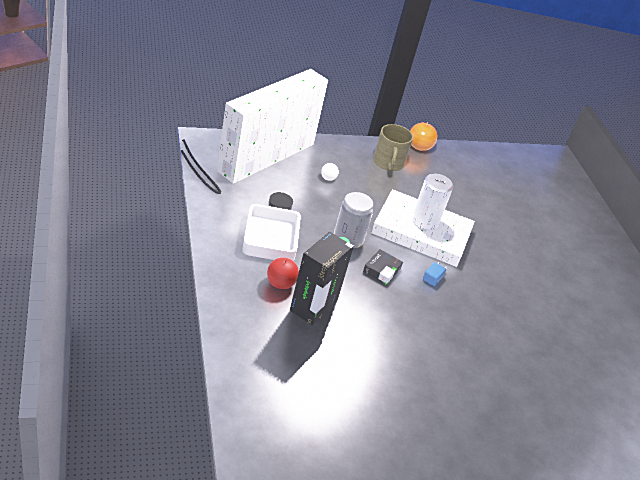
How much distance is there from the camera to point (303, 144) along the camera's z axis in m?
2.111

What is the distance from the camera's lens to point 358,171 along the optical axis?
2.101 m

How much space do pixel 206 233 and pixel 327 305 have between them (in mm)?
331

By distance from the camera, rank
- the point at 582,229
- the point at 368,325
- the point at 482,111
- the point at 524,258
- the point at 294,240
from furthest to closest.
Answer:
the point at 482,111 > the point at 582,229 > the point at 524,258 > the point at 294,240 > the point at 368,325

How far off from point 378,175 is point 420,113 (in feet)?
5.985

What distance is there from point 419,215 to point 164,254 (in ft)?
3.980

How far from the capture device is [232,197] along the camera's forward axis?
192.9 centimetres

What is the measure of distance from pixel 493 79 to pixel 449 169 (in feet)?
7.262

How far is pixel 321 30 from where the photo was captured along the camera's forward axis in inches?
168.14

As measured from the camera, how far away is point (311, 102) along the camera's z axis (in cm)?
202.4

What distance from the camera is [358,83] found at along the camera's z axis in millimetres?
3944

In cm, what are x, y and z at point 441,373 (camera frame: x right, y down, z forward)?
(24.3, 26.7, 164.8)

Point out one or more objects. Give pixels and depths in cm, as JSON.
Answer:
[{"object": "box", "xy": [270, 124], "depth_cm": 194.1}]

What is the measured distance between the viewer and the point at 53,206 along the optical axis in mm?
1352

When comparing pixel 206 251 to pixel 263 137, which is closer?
pixel 206 251

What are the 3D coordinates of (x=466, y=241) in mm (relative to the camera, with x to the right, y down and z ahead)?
(342, 4, 1922)

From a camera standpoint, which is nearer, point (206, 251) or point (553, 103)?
point (206, 251)

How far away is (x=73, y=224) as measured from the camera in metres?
2.864
